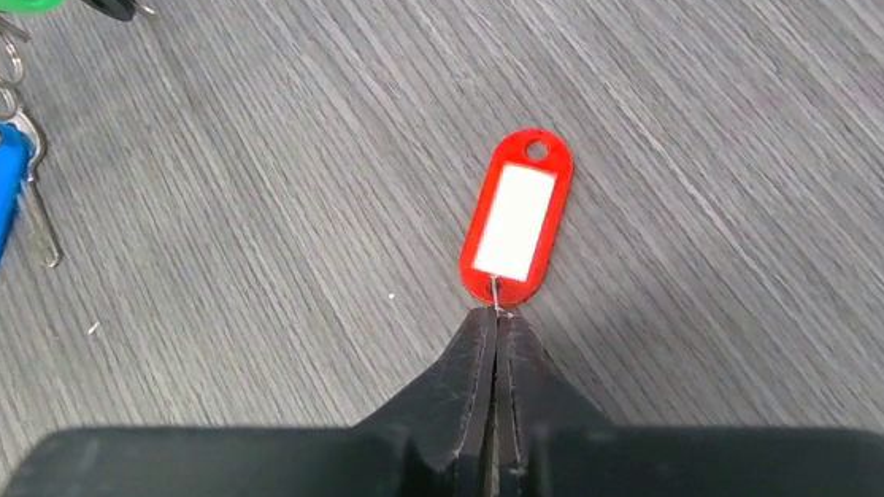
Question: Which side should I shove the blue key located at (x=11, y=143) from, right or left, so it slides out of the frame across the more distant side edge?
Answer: left

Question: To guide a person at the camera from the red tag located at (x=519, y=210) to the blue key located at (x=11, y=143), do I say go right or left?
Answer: left

